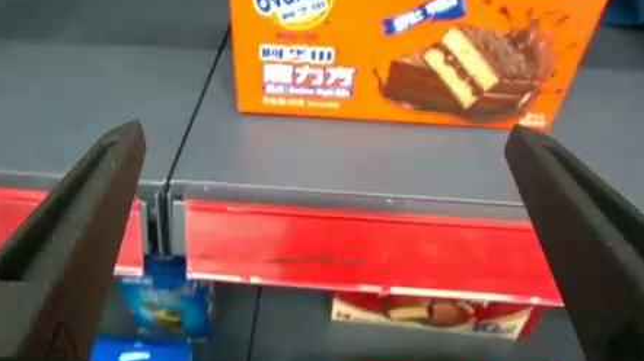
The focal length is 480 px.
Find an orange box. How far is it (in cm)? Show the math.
Position in the image: (415, 16)
Edges: (231, 7), (595, 26)
Span in pixels = √((595 − 231)² + (26 − 7)²) = 364 px
Real span ≈ 16.8 cm
Distance from the camera = focal length × real span / span in pixels = 480 × 16.8 / 364 = 22.2 cm
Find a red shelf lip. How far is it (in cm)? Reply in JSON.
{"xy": [276, 245], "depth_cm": 22.3}
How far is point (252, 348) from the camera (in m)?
0.553
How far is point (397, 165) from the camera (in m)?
0.234
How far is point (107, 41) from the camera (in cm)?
32.8
